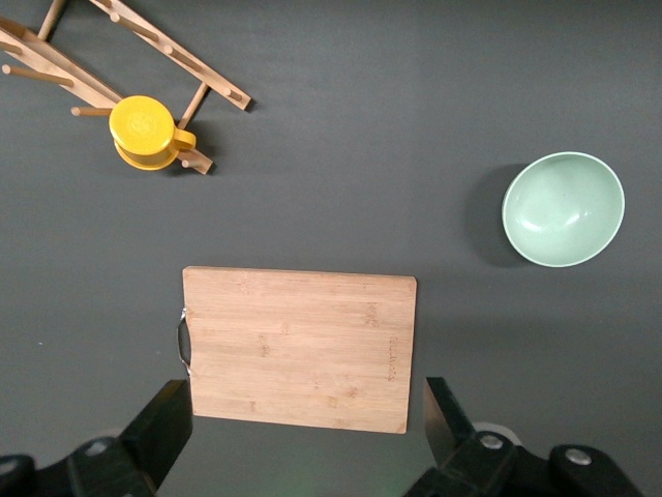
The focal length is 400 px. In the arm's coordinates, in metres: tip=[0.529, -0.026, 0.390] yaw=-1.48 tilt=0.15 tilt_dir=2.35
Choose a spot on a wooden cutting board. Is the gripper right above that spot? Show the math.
Wooden cutting board: pixel (295, 347)
Going straight down, the gripper lands at: (360, 244)
Error right in the image ~ -0.095 m
Error up in the image ~ -0.148 m
Image right, in the arm's axes = (cos(yaw), sin(yaw)) = (cos(-1.48), sin(-1.48)) = (0.091, -0.996)
Image up, in the arm's axes = (-sin(yaw), cos(yaw)) = (0.996, 0.091)
Move = error right * image right + error up * image up = -0.095 * (0.091, -0.996) + (-0.148) * (0.996, 0.091) = (-0.156, 0.081) m
New position = tip + move = (0.529, -0.026) + (-0.156, 0.081) = (0.373, 0.055) m
Length of the move = sqrt((-0.156)**2 + 0.081**2) = 0.176 m
Lined up (within 0.02 m)? 0.176 >= 0.02, so no
